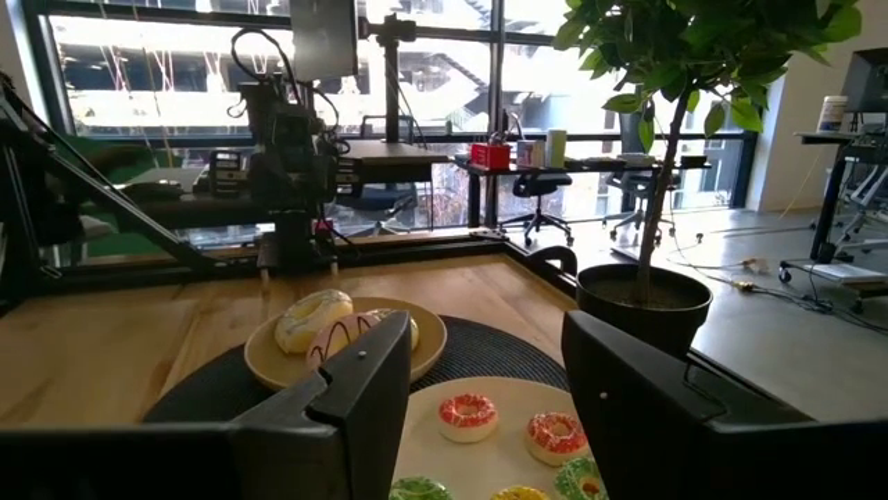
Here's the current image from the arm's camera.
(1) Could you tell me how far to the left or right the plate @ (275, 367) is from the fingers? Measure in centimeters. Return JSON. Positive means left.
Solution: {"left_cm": 18}
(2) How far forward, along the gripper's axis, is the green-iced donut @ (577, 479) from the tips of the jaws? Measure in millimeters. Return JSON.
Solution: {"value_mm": 127}
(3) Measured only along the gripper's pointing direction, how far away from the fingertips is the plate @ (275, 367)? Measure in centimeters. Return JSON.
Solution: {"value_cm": 27}
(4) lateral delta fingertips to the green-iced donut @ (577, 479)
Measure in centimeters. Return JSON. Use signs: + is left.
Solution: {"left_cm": -7}
